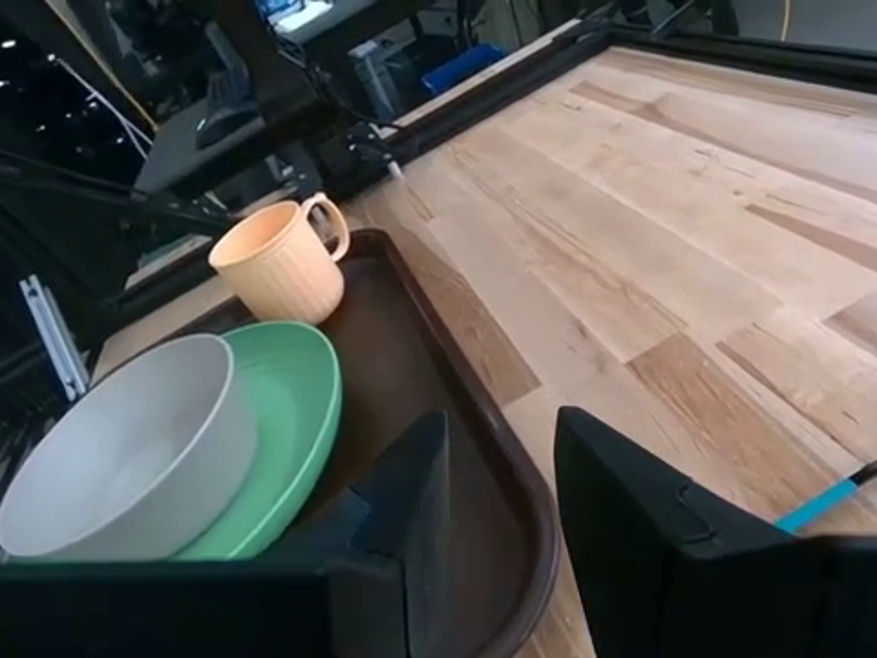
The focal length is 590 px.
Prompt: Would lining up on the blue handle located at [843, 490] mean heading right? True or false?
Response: true

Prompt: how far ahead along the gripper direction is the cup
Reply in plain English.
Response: The remaining forward travel before the fingers are even with the cup is 0.369 m.

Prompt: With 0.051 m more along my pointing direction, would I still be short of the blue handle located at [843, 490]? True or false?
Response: true

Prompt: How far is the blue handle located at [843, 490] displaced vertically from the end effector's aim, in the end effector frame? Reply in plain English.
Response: For the arm to point straight at the blue handle located at [843, 490], its up/down shift in the gripper's own frame is 0.087 m down.

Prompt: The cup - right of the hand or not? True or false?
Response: false

